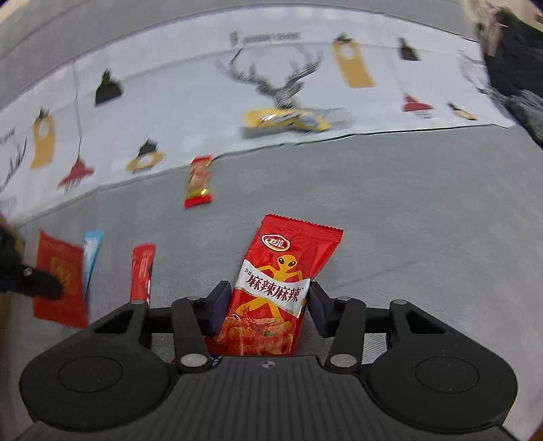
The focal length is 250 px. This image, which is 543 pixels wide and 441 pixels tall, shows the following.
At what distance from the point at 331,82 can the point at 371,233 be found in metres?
0.321

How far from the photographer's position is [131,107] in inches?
13.86

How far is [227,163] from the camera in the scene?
0.303 m

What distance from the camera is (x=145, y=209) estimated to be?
0.261 m

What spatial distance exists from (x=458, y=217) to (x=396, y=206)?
77mm

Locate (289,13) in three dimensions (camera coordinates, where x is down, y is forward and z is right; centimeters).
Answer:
(-40.6, 35.4, 3.4)

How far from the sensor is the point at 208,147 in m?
0.333

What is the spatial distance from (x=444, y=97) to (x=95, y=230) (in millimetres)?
699

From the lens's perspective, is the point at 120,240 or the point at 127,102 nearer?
the point at 120,240

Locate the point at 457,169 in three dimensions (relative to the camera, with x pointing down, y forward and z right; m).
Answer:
(-0.081, 0.279, 0.259)

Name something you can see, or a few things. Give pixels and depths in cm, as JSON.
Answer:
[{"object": "red spicy-snack packet", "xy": [278, 282], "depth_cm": 14.6}, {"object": "yellow wrapped sweet", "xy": [288, 119], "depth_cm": 33.1}]

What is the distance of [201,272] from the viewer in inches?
7.97

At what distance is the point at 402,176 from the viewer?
0.891ft

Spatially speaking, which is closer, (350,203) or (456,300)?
(456,300)

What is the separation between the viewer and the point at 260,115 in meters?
0.324

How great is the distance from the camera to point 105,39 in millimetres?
295

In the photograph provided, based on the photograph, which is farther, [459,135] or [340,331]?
[459,135]

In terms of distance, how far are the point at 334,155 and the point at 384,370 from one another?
287 mm
